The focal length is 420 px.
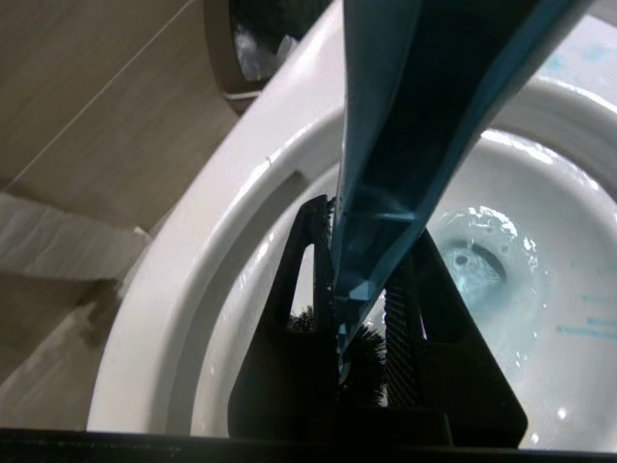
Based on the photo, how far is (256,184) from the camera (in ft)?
0.927

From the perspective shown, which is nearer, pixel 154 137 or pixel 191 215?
pixel 191 215

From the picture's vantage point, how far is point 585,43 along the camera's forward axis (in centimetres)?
25.8

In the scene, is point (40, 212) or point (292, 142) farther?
point (40, 212)

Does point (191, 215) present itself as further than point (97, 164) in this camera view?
No

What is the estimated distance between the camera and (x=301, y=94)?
11.34 inches

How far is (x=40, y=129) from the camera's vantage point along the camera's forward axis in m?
0.525

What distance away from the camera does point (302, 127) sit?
0.283 m

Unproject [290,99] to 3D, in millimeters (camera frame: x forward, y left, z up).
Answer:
(288, 12, 91)

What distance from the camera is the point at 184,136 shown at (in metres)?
0.680

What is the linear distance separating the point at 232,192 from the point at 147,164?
17.77 inches

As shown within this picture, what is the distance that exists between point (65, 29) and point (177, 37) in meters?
0.137

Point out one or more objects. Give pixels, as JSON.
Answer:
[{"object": "handle", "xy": [417, 97]}]

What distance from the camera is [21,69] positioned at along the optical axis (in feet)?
1.530

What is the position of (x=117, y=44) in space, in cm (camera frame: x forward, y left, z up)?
(51.7, 23.5, 23.1)

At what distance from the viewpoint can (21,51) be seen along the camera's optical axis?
1.492 feet

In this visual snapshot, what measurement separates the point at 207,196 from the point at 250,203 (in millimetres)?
29

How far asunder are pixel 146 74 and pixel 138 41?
0.048 m
